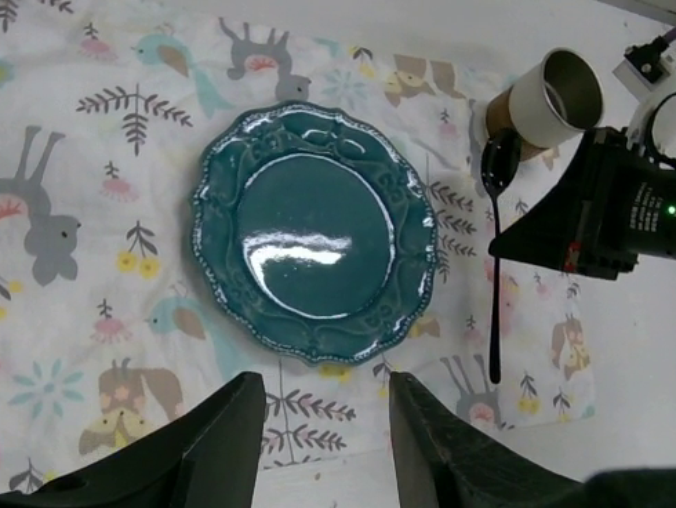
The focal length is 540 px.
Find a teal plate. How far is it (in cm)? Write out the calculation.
Position in the image: (315, 239)
Edge pixels: (313, 105), (313, 362)
Size in the image = 362 − 105 = 257 px
True size ≈ 20.1 cm
Distance from the camera = focal length × true size / size in the image = 540 × 20.1 / 257 = 42.2 cm
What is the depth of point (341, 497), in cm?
41.0
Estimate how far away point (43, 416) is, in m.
0.330
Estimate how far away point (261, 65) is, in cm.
42.7
